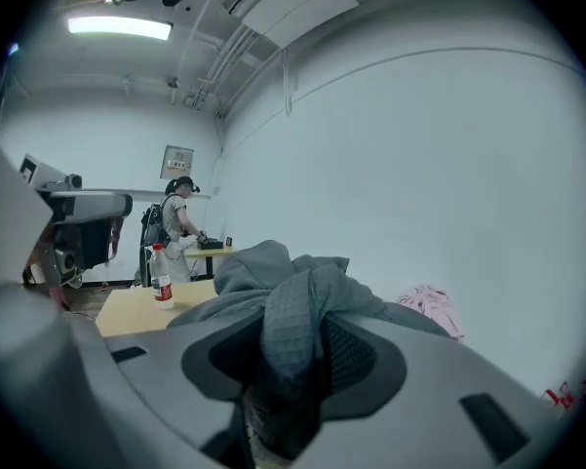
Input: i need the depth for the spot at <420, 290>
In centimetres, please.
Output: About 42.0 centimetres.
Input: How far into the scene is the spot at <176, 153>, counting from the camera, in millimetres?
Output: Looks like 1798 millimetres.
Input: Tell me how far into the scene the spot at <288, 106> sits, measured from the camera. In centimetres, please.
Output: Around 106.1 centimetres.
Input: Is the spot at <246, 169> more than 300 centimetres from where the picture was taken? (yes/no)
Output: No
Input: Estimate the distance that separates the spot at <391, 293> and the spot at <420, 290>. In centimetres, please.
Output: My estimate is 20.4 centimetres.
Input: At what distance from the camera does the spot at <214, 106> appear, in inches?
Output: The depth is 72.9 inches.
